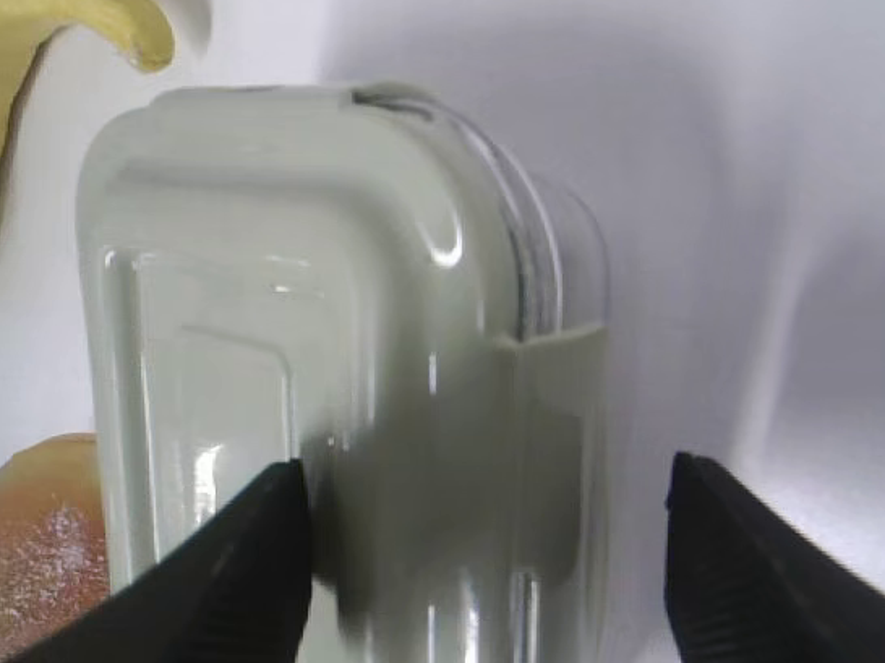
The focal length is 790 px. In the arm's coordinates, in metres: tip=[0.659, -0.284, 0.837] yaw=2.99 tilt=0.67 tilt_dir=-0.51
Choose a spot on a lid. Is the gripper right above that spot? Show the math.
Lid: at (381, 362)
Where the gripper would land: (488, 515)
Gap right in the picture: about -0.005 m
Gap up in the picture: about 0.027 m
Picture right, in the arm's axes = (cos(yaw), sin(yaw)) = (cos(2.99), sin(2.99)) = (-0.989, 0.151)
Picture up, in the arm's axes = (-sin(yaw), cos(yaw)) = (-0.151, -0.989)
Move = gap right * picture right + gap up * picture up = -0.005 * (-0.989, 0.151) + 0.027 * (-0.151, -0.989) = (0.001, -0.027) m
Goal = tip + move = (0.659, -0.284) + (0.001, -0.027) = (0.660, -0.311) m
Length of the move = sqrt(0.001^2 + (-0.027)^2) = 0.027 m
Lined up (within 0.02 m)? 0.027 >= 0.02, so no
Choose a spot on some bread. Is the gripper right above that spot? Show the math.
Bread: at (33, 542)
Where the gripper would land: (488, 515)
Gap right in the picture: about -0.144 m
Gap up in the picture: about -0.042 m
Picture right, in the arm's axes = (cos(yaw), sin(yaw)) = (cos(2.99), sin(2.99)) = (-0.989, 0.151)
Picture up, in the arm's axes = (-sin(yaw), cos(yaw)) = (-0.151, -0.989)
Move = gap right * picture right + gap up * picture up = -0.144 * (-0.989, 0.151) + (-0.042) * (-0.151, -0.989) = (0.149, 0.020) m
Goal = tip + move = (0.659, -0.284) + (0.149, 0.020) = (0.808, -0.264) m
Length of the move = sqrt(0.149^2 + 0.020^2) = 0.150 m
Lined up (within 0.02 m)? 0.150 >= 0.02, so no
